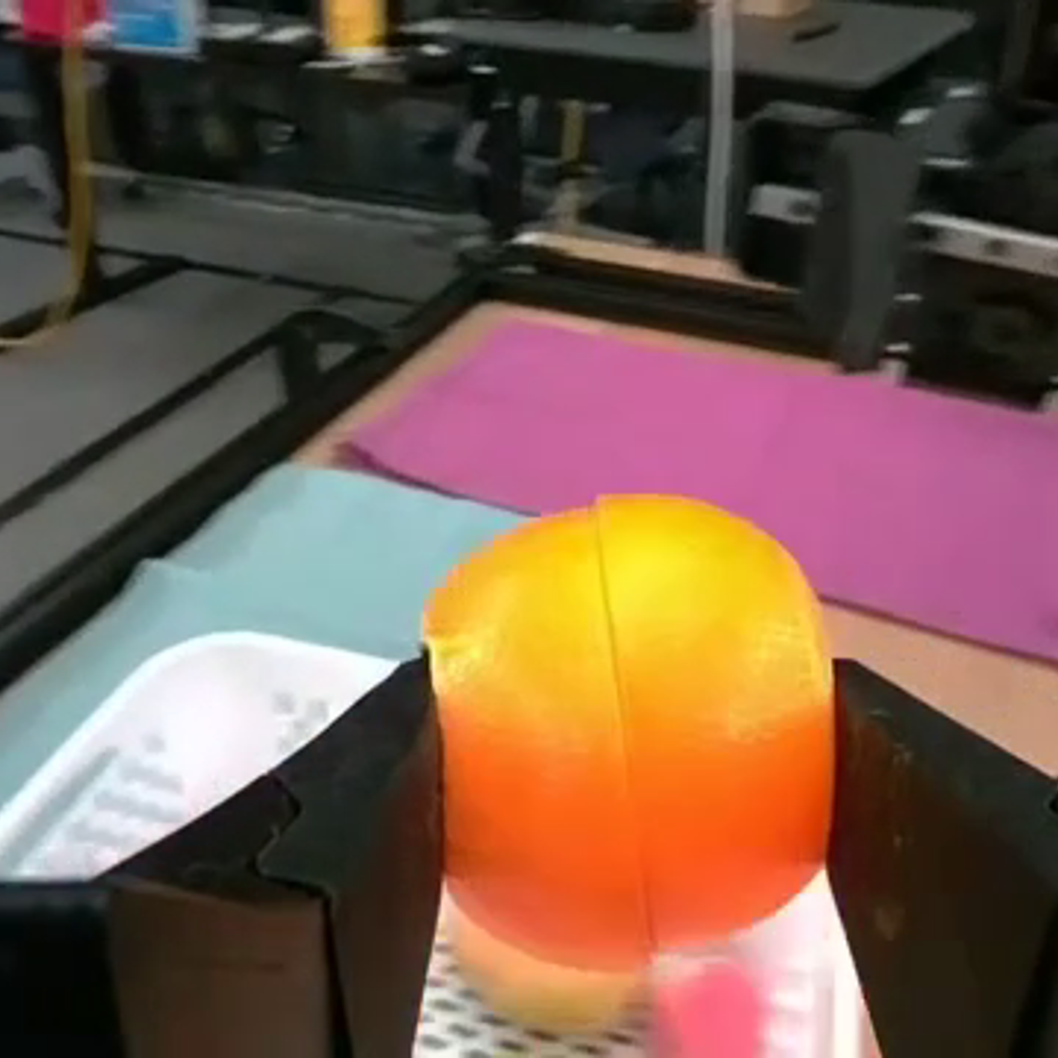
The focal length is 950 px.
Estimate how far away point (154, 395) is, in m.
2.493
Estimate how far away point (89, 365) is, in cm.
261.2
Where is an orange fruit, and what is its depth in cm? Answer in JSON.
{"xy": [621, 627], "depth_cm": 8.8}
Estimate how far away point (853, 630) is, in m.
0.432
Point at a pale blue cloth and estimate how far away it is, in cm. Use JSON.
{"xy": [321, 556], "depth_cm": 45.6}
